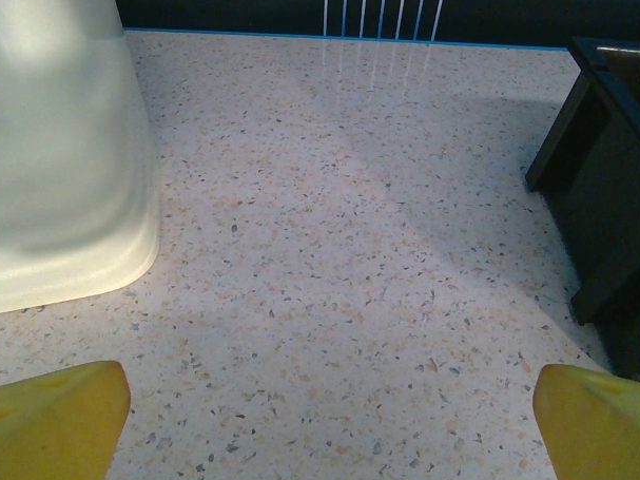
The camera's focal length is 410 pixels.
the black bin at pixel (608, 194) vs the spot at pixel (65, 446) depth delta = 0.11m.
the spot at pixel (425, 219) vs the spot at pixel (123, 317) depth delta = 0.05m.
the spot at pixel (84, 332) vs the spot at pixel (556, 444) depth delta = 0.09m.
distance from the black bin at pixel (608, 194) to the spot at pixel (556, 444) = 0.14m.
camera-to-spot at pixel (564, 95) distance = 0.33m.
